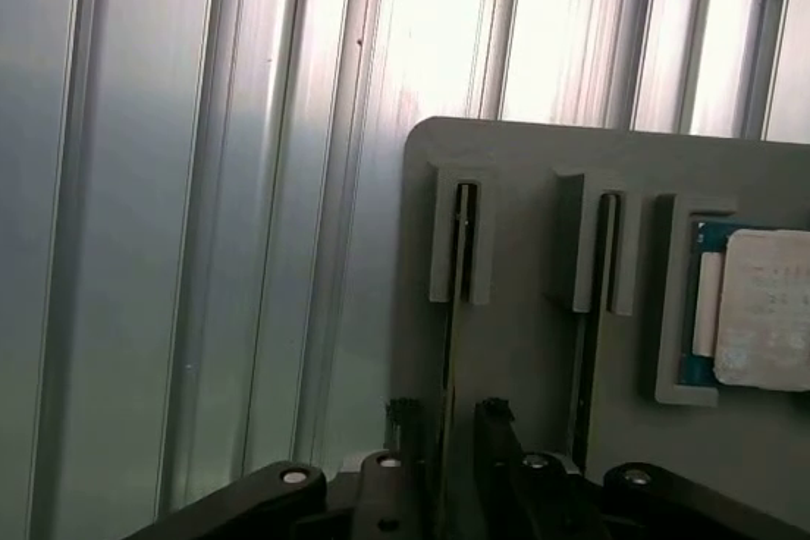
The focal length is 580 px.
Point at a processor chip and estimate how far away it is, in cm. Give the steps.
Position in the image: (788, 307)
Opposite edges: (776, 389), (794, 230)
Size in pixels = √((794 - 776)² + (389 - 230)²) = 160 px
True size ≈ 4.3 cm
Depth = focal length · true size / size in pixels = 580 · 4.3 / 160 = 15.6 cm
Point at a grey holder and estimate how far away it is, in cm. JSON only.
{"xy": [518, 173], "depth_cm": 16.6}
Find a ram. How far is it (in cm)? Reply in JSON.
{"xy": [452, 329], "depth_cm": 15.1}
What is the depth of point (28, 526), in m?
0.177
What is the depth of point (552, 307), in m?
0.167
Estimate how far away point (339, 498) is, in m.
0.104
